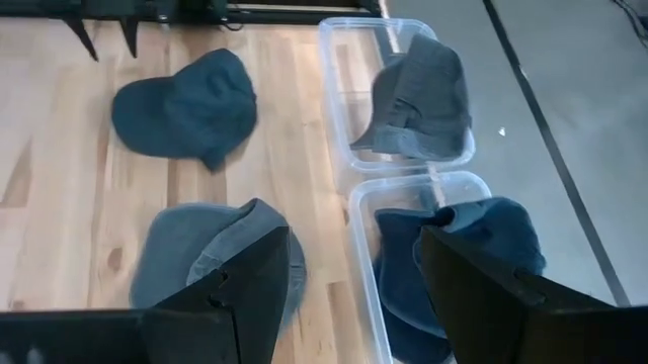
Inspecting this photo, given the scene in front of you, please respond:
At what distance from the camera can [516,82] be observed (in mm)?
1921

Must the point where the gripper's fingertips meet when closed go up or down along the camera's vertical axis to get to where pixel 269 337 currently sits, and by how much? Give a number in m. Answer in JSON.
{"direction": "down", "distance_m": 0.020}

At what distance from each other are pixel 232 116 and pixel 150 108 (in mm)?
134

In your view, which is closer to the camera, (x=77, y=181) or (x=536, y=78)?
(x=77, y=181)

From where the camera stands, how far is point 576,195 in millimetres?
1664

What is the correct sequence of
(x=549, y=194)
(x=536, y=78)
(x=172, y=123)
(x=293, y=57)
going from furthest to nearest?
(x=536, y=78), (x=549, y=194), (x=293, y=57), (x=172, y=123)

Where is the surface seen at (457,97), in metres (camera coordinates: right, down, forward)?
(0.169, -0.113, 0.437)

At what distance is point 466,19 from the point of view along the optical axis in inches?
81.84

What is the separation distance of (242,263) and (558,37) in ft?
9.068

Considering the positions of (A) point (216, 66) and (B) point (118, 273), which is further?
(A) point (216, 66)

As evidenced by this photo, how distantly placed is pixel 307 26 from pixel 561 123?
179.2 cm

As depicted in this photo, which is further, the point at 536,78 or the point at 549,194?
the point at 536,78

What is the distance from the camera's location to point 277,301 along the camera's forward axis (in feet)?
0.287

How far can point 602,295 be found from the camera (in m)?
1.461

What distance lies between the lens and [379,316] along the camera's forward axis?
0.339 m

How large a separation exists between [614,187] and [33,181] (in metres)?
2.304

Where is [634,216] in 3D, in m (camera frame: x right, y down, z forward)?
(1.555, 0.179, 1.664)

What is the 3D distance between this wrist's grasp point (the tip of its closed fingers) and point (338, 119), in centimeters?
33.1

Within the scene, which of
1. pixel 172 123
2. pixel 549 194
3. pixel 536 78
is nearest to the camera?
pixel 172 123

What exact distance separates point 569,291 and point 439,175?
371mm

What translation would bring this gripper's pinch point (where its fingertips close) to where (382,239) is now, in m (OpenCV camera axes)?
(0.067, 0.067, 0.382)

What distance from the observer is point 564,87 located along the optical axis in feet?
6.474

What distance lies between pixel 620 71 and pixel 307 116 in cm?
253.2

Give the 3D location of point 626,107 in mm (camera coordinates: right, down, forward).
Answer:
(1810, -455, 1989)

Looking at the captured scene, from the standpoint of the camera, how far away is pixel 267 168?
0.542 metres

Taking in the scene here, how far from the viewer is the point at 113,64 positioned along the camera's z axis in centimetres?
56.6

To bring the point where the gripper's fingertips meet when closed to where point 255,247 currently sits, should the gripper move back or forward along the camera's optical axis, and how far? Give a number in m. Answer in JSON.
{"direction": "back", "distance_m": 0.021}
